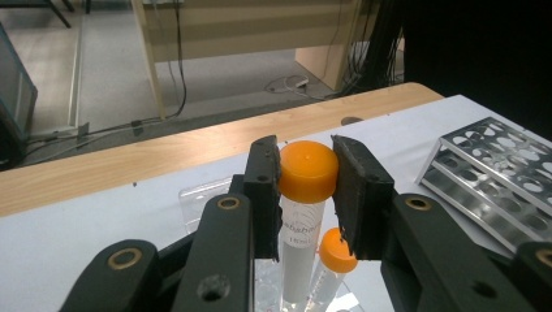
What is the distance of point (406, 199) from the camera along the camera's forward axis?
0.237 feet

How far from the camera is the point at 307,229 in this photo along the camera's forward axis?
0.365ft

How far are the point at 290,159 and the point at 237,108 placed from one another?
164.1 cm

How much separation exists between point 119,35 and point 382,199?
308.1 cm

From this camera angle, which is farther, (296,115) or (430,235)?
(296,115)

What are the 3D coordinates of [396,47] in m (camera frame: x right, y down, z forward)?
(0.605, -0.547, 1.412)

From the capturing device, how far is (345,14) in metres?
1.59

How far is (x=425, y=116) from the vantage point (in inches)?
18.97

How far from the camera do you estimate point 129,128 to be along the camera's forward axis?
1.51 metres

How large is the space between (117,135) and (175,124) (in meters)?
0.29

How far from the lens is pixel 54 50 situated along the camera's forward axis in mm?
2233

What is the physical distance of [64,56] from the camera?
2.15m

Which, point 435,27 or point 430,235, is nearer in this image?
point 430,235

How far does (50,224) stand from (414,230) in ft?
1.09

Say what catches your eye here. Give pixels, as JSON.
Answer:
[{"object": "clear tube", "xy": [300, 220]}]

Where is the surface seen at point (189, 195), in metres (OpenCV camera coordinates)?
(-0.069, 0.032, 0.226)

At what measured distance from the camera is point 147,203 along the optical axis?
303 millimetres

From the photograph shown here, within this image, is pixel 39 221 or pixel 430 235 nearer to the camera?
pixel 430 235
